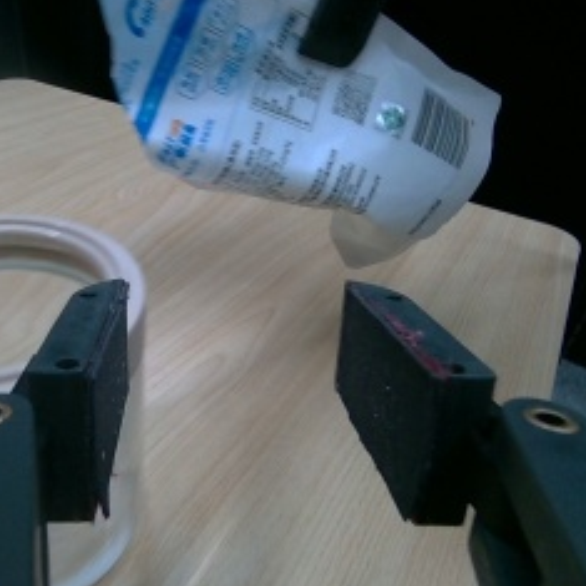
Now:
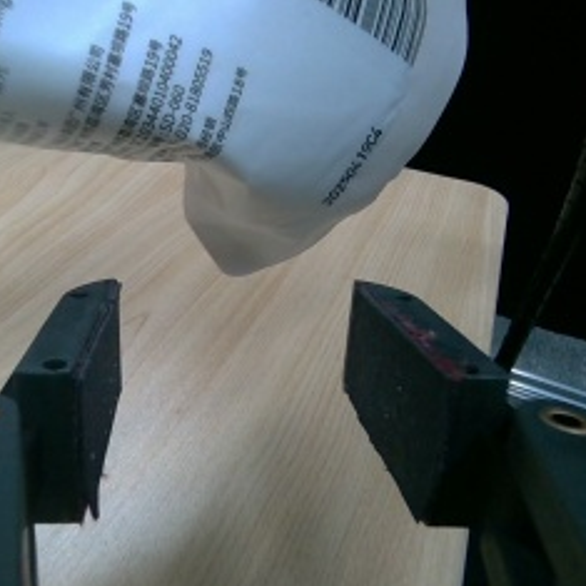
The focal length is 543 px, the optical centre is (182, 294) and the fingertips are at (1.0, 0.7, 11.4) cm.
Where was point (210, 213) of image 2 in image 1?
[347, 235]
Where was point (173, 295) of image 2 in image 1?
[298, 292]
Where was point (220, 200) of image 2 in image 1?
[354, 229]
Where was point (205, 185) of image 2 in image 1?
[345, 220]
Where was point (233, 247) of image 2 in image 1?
[354, 255]
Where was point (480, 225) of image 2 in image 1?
[553, 263]
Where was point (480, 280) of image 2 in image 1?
[549, 313]
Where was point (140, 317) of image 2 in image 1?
[268, 312]
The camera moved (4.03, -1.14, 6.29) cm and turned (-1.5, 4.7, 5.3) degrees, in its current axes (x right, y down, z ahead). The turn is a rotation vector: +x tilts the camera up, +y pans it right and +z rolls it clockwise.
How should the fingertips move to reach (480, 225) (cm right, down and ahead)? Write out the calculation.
Same point in image 1: (553, 263)
Lens distortion: small
Without the rotation = (553, 263) rotated by (1.5, -4.7, -5.3) degrees = (487, 220)
Disparity in x = 487 - 480 = 7 px, too small to triangulate
Depth by eye ≈ 30.4 cm
Right of the camera = (x - centre x) * depth / focal length = (480 - 182) * 30.4 / 543 = 16.7 cm
Down from the camera = (y - centre y) * depth / focal length = (225 - 294) * 30.4 / 543 = -3.9 cm
From the fingertips = (right, down, depth) - fingertips = (16.7, -3.9, 30.4) - (1.0, 0.7, 11.4) = (15.7, -4.6, 19.0) cm
Between the fingers? no
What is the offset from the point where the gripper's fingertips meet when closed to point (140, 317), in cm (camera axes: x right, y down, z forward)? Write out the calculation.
Same point in image 1: (268, 312)
Lens distortion: small
Without the rotation = (268, 312) rotated by (1.5, -4.7, -5.3) degrees = (223, 292)
Disparity in x = 223 - 140 = 83 px
Pixels from centre = 223 - 182 = 41 px
Depth = (focal length * move right - pixels from centre * move ahead) / disparity = (543 * 4.03 - 41 * 6.29) / 83 = (2188.29 - 257.89) / 83 = 1930.4 / 83 = 23.3 cm
Right of the camera = (x - centre x) * depth / focal length = (140 - 182) * 23.3 / 543 = -1.8 cm
Down from the camera = (y - centre y) * depth / focal length = (317 - 294) * 23.3 / 543 = 1.0 cm
From the fingertips = (right, down, depth) - fingertips = (-1.8, 1.0, 23.3) - (1.0, 0.7, 11.4) = (-2.8, 0.3, 11.9) cm
Between the fingers? no
